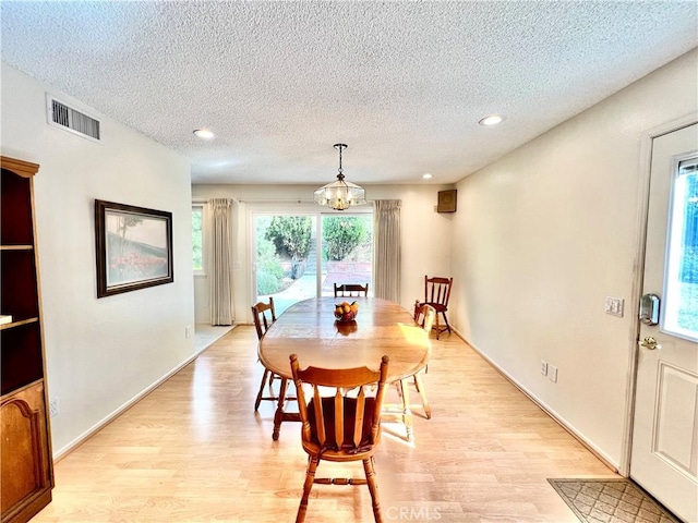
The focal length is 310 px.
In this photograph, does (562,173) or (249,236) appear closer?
(562,173)

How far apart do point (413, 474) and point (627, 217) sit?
2.06 m

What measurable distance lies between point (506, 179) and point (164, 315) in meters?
3.94

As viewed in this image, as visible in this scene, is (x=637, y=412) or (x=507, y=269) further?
(x=507, y=269)

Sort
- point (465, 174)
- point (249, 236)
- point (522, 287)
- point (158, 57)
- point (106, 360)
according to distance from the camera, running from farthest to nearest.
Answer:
point (249, 236) → point (465, 174) → point (522, 287) → point (106, 360) → point (158, 57)

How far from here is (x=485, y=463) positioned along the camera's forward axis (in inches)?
79.3

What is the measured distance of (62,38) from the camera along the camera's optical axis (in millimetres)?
1530

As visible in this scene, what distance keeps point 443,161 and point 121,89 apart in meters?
3.19

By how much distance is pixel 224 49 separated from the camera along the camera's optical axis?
5.24 feet

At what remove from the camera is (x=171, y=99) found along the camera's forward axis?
217 centimetres

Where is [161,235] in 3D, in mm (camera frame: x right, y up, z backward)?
(-1890, 259, -3115)

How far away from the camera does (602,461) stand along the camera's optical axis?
2023mm

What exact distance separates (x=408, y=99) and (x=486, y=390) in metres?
2.71

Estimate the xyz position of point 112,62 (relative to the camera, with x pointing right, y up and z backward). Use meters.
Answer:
(-1.32, 1.12, -1.73)

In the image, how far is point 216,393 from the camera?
9.59ft

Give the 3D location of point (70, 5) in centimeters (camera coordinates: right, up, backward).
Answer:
(-120, 110, -133)

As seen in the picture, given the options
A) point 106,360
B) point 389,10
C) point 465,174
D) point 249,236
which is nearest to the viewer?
point 389,10

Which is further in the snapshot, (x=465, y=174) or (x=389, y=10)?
(x=465, y=174)

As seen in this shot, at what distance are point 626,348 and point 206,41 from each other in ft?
9.62

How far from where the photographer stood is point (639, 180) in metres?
1.81

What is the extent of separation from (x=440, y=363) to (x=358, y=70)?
3.20 metres

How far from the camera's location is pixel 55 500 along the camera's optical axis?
5.65 feet

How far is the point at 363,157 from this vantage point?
11.8ft
